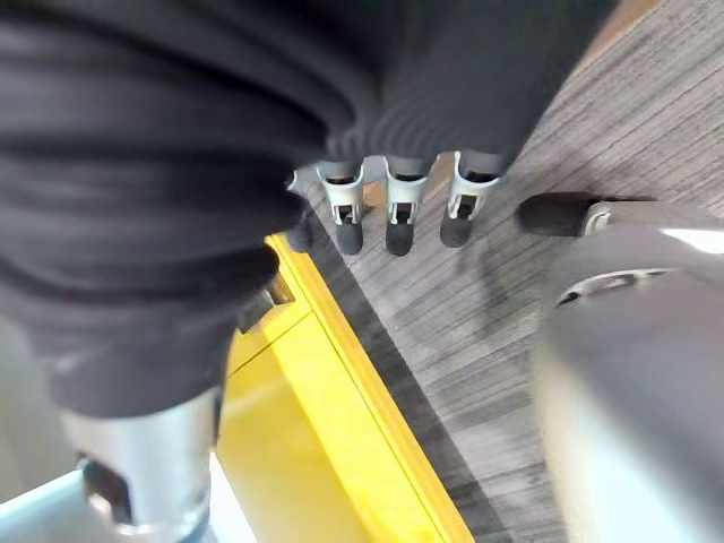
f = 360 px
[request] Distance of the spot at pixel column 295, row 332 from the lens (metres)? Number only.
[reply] 0.600
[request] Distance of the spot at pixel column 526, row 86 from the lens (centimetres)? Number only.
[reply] 7.7
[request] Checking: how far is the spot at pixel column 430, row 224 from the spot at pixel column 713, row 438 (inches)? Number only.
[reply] 23.4
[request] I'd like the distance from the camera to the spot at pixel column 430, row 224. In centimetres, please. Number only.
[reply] 66.8
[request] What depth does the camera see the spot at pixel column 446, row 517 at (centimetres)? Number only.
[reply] 56.2
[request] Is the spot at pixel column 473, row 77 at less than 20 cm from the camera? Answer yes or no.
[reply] Yes
